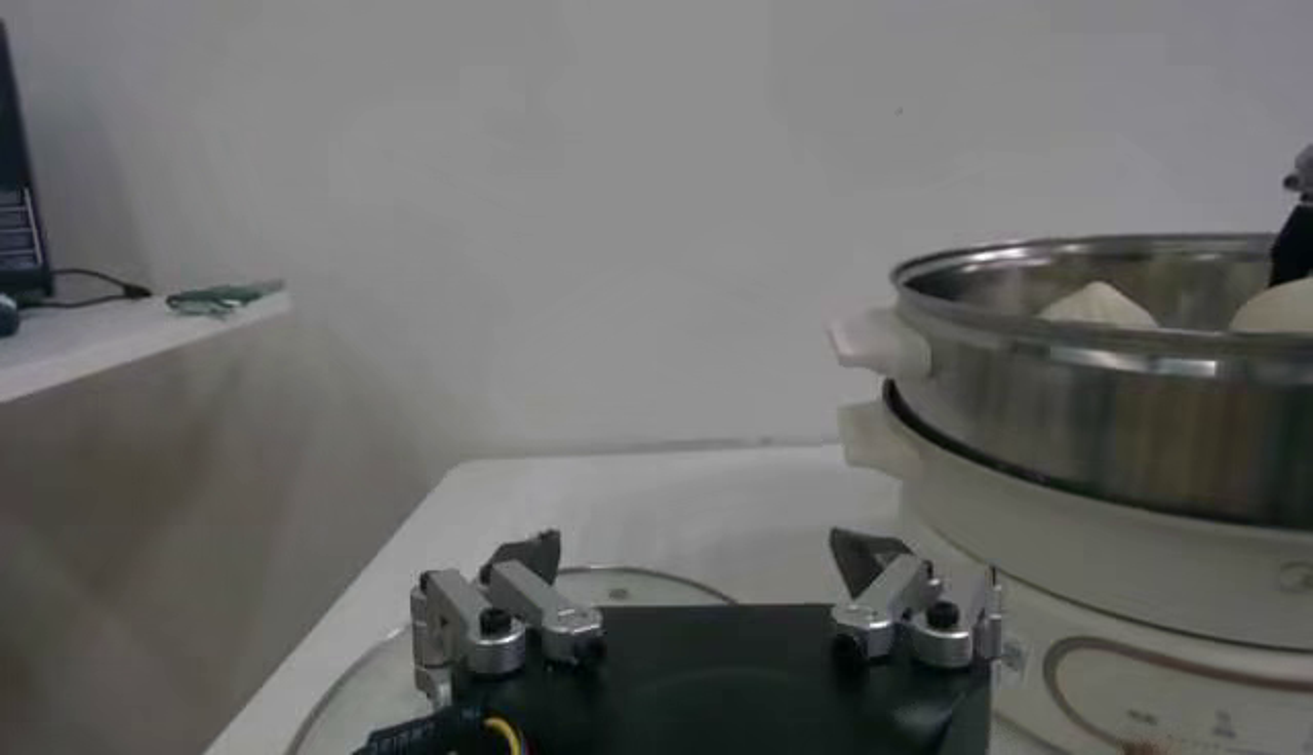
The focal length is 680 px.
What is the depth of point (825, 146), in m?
0.625
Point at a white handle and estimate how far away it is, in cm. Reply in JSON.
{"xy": [877, 345], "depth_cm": 35.0}
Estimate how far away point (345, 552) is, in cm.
80.7
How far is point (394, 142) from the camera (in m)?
0.656
